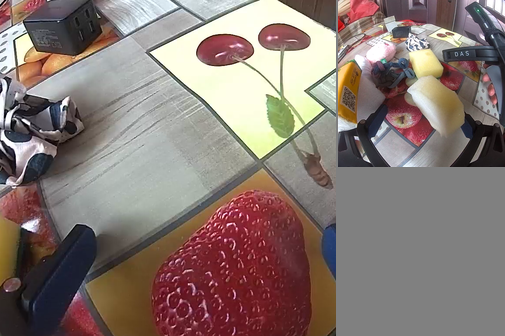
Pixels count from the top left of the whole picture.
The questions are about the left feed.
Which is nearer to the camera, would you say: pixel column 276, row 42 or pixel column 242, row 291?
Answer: pixel column 242, row 291
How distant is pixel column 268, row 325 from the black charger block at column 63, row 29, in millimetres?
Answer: roughly 227 mm
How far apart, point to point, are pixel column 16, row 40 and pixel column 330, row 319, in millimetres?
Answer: roughly 355 mm
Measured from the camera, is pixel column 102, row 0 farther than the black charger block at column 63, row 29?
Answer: yes
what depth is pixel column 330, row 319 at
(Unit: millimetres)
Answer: roughly 83 mm
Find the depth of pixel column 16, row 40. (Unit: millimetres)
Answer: roughly 246 mm
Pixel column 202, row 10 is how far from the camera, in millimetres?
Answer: roughly 198 mm
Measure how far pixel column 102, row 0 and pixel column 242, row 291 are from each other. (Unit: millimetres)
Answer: roughly 297 mm
